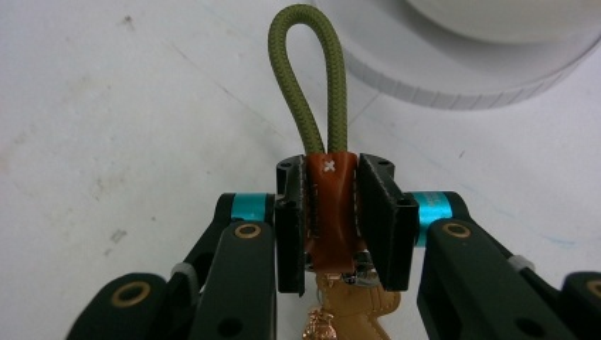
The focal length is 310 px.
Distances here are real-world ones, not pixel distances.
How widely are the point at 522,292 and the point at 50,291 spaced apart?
0.678ft

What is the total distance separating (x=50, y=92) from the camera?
0.20 meters

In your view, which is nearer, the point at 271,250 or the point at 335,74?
the point at 271,250

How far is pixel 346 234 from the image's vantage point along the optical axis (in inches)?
3.60

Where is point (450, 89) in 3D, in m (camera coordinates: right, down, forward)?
(0.076, -0.040, 0.156)

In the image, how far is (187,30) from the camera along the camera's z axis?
0.657ft

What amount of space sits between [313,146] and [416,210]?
38 mm

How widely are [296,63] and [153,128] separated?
0.09m

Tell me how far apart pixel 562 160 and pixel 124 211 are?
9.09 inches

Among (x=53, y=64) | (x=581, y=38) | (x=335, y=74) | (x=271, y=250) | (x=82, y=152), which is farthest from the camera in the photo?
(x=53, y=64)

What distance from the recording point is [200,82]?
0.616 feet

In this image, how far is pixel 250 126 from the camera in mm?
176

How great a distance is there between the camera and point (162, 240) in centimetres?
16.3

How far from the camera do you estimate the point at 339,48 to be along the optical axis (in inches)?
3.97

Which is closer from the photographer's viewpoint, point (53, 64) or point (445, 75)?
point (445, 75)

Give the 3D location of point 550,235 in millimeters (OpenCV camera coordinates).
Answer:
(118, 31, 144)

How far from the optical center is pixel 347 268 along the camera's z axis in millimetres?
91
